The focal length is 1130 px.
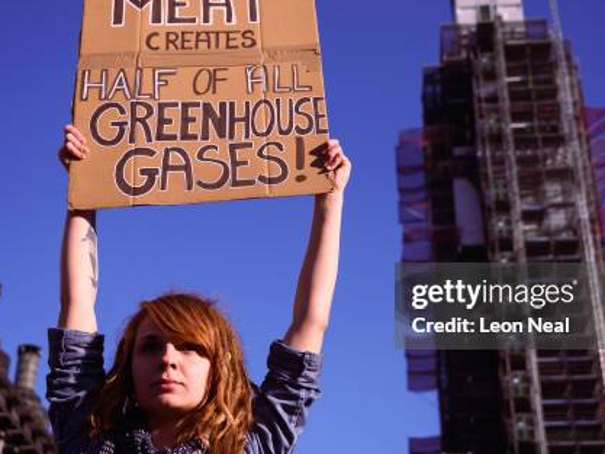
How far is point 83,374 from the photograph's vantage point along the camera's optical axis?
3.34 metres

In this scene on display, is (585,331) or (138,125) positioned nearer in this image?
(138,125)

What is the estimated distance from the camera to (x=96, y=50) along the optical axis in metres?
4.33

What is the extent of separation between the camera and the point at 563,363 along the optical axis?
4793cm

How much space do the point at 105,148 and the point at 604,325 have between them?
43.6m

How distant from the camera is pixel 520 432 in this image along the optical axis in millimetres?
45464

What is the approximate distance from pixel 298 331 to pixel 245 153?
818mm

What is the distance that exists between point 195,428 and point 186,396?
0.31 ft

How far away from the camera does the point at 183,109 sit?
4.11 m

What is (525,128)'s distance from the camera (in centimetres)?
5360

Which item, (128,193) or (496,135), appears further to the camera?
(496,135)

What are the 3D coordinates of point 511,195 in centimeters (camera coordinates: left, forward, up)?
(-945, 5104, 144)

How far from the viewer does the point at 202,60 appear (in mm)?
4268

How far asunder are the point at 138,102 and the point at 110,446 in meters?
1.48

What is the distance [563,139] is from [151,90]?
50186mm

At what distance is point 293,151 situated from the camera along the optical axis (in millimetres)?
3899

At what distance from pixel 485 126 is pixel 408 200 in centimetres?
613

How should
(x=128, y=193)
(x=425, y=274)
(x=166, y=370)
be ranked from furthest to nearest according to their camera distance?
1. (x=425, y=274)
2. (x=128, y=193)
3. (x=166, y=370)

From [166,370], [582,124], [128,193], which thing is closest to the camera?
[166,370]

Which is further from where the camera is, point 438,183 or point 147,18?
point 438,183

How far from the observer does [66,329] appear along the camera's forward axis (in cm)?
338

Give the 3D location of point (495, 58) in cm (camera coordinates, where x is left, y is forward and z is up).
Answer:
(-963, 5620, 840)

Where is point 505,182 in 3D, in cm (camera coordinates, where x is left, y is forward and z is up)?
(-935, 5194, 207)
